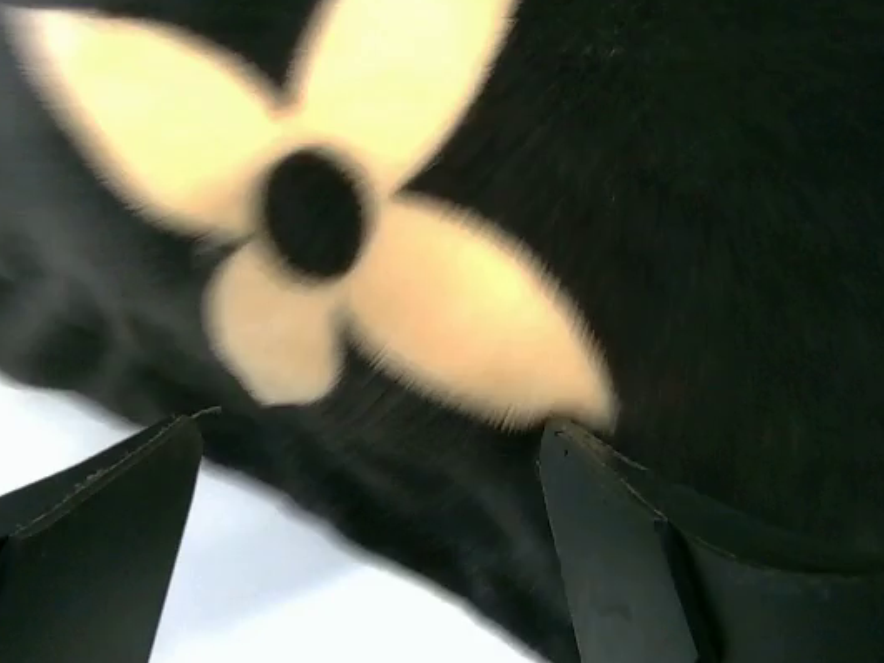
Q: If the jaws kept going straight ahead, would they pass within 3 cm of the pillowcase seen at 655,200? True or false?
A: false
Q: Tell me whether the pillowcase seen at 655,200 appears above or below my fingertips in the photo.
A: The pillowcase seen at 655,200 appears above the fingertips in the photo.
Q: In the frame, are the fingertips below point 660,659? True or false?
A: False.
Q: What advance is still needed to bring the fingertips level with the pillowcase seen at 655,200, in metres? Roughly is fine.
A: The pillowcase seen at 655,200 is 0.03 m ahead.
